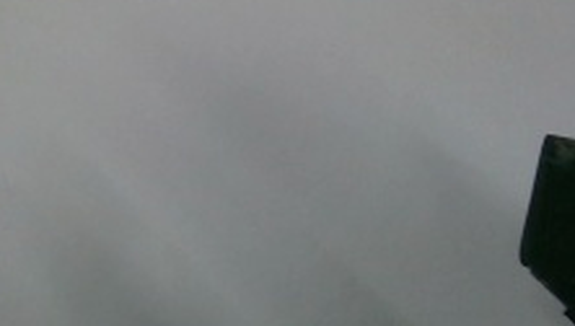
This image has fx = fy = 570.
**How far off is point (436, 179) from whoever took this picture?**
0.15 meters

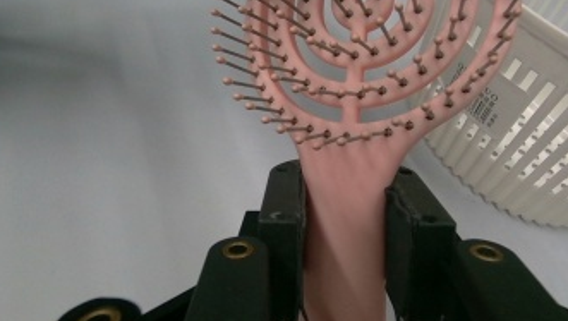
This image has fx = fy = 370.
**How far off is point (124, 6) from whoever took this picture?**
0.30 meters

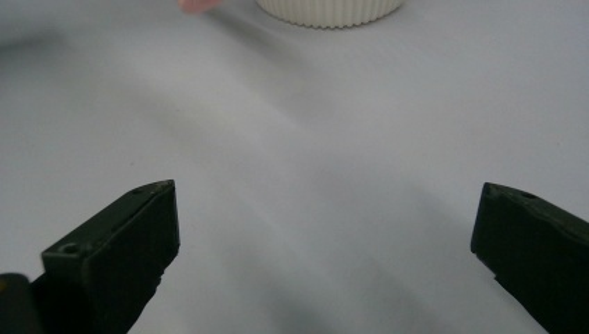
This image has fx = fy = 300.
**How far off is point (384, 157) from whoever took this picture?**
0.16 meters

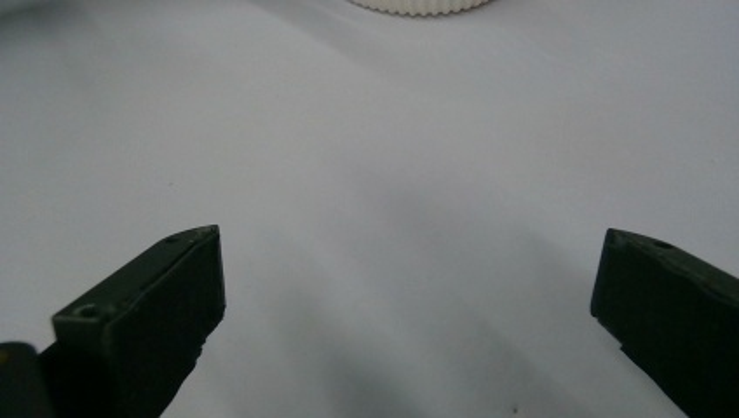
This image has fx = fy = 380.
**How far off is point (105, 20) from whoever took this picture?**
0.30 meters

